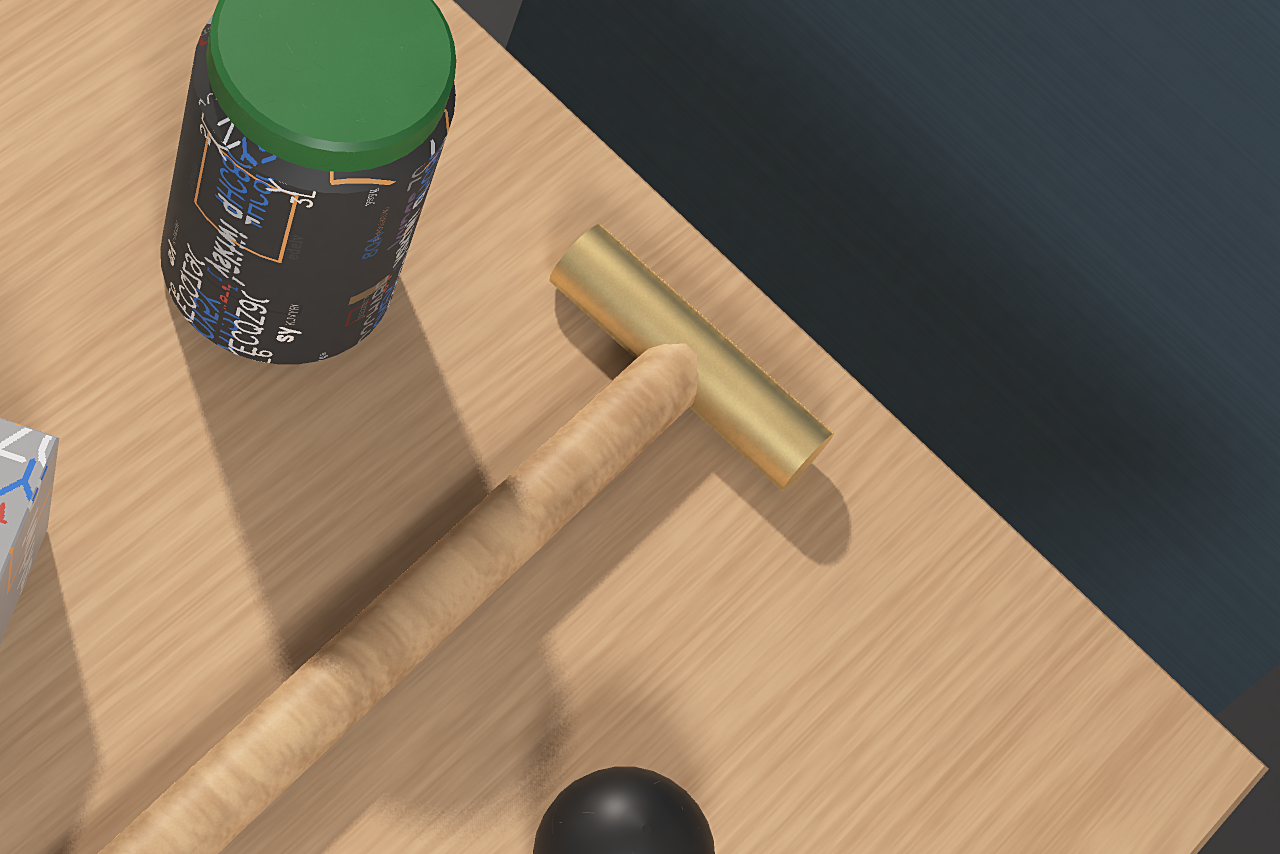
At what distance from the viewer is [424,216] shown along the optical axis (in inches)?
36.62

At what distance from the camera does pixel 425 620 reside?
0.83 m

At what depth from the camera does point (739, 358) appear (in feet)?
2.97

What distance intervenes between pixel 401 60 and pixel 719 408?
0.592 ft

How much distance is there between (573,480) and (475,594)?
0.05m

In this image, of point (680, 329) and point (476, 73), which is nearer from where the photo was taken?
point (680, 329)

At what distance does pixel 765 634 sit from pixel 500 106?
0.724ft

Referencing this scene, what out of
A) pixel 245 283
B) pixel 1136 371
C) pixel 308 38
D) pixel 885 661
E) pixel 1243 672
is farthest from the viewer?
pixel 1243 672

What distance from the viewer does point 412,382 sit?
899mm

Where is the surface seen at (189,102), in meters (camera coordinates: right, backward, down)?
(-0.138, -0.806, -0.099)

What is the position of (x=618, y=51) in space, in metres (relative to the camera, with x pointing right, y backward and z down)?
(-0.011, -1.391, -0.199)

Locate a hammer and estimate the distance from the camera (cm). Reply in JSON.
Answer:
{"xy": [494, 538], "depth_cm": 85.1}

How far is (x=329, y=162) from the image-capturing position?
77.9cm

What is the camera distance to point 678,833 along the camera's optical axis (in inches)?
31.08

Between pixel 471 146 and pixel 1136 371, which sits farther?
pixel 1136 371

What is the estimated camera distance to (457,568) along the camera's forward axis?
2.765 ft

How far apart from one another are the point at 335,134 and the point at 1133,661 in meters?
0.34

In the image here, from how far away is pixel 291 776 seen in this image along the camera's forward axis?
2.643ft
